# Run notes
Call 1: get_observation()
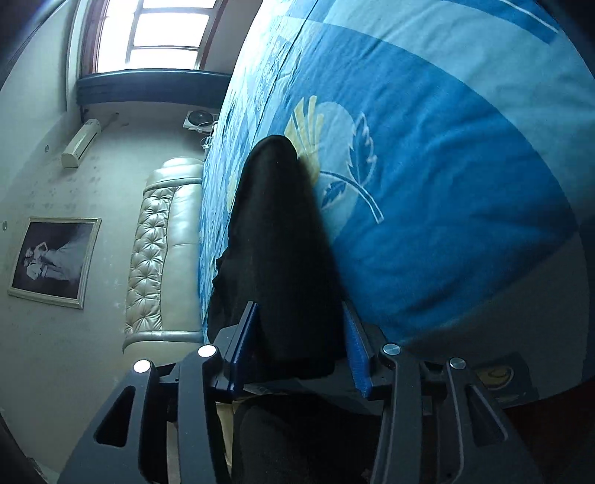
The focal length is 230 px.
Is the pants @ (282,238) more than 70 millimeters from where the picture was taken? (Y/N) Y
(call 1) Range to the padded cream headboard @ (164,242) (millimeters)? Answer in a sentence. From the lens, the padded cream headboard @ (164,242) is about 1383 millimeters away.
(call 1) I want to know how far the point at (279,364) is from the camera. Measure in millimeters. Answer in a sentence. Measured from the camera, the point at (279,364) is 101 millimeters away.
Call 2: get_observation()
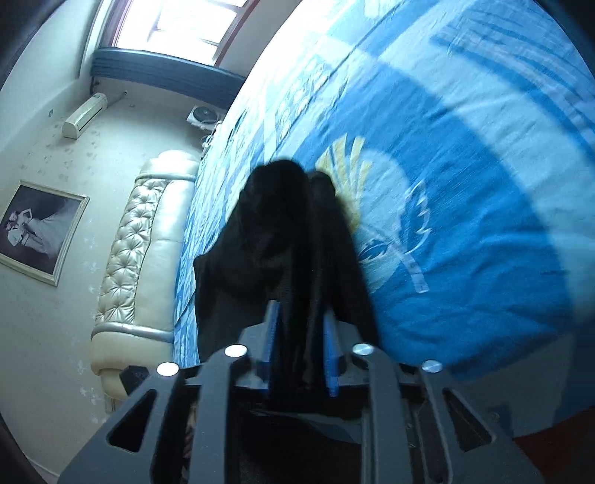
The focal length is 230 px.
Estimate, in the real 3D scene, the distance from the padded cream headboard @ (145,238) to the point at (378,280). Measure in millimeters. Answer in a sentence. From the padded cream headboard @ (145,238) to the point at (378,280) it is 1585 millimeters.
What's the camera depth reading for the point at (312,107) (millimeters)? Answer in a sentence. From the lens, the point at (312,107) is about 237 millimeters away.
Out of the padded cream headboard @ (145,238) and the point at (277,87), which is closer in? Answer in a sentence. Looking at the padded cream headboard @ (145,238) and the point at (277,87), what sits nearer the lens is the point at (277,87).
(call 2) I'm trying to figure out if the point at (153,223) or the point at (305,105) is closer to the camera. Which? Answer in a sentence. Comparing the point at (153,223) with the point at (305,105), the nearer to the camera is the point at (305,105).
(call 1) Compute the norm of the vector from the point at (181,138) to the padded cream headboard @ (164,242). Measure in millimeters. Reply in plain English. Straight-line distance, the point at (181,138) to the padded cream headboard @ (164,242): 1618 millimeters.
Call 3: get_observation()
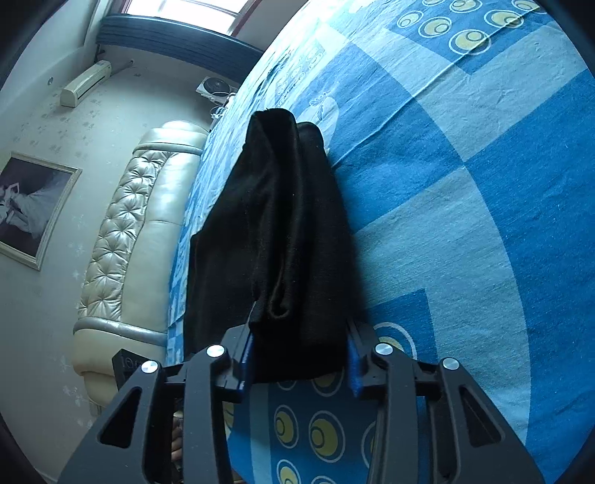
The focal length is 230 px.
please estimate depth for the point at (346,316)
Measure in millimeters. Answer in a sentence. The point at (346,316) has a depth from the camera of 100 millimeters.
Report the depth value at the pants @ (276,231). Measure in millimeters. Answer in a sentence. Relative to the camera, the pants @ (276,231) sit at a depth of 119 millimeters.
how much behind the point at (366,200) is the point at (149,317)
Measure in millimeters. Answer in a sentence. The range offset of the point at (149,317) beyond the point at (366,200) is 733 millimeters.
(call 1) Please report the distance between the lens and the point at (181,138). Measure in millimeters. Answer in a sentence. The picture puts the point at (181,138) at a depth of 2234 millimeters.
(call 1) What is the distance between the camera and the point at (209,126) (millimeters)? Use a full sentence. The camera's distance to the point at (209,126) comes out to 2264 millimeters.
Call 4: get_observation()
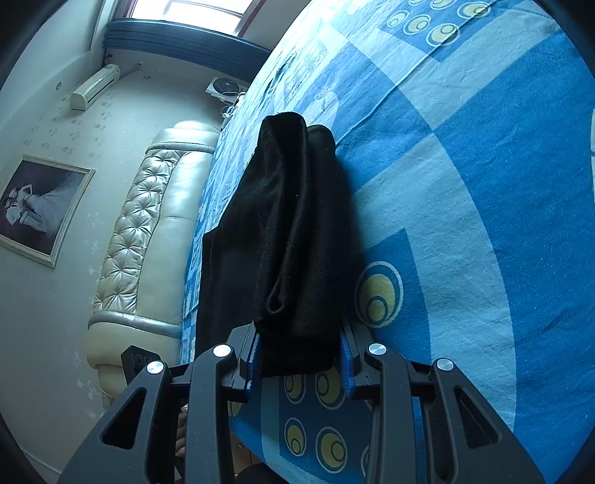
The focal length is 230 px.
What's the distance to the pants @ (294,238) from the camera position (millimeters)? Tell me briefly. The pants @ (294,238) sit 108 millimeters from the camera.
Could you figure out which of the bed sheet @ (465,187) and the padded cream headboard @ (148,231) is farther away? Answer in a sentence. Of the bed sheet @ (465,187) and the padded cream headboard @ (148,231), the camera is farther from the padded cream headboard.
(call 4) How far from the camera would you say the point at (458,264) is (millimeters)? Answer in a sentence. The distance from the camera to the point at (458,264) is 81 millimeters.
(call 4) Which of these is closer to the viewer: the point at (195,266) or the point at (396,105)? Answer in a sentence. In the comparison between the point at (195,266) and the point at (396,105), the closer to the camera is the point at (396,105).
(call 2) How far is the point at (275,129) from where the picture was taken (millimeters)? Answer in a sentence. The distance between the lens and the point at (275,129) is 337 millimeters.
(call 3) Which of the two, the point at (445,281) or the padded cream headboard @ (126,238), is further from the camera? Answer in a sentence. Comparing the padded cream headboard @ (126,238) and the point at (445,281), the more distant object is the padded cream headboard @ (126,238).
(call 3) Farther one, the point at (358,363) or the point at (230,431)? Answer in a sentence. Seen from the camera, of the point at (358,363) and the point at (230,431) the further one is the point at (230,431).
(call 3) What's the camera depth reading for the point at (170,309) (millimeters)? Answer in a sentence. The point at (170,309) lies at roughly 886 millimeters from the camera.
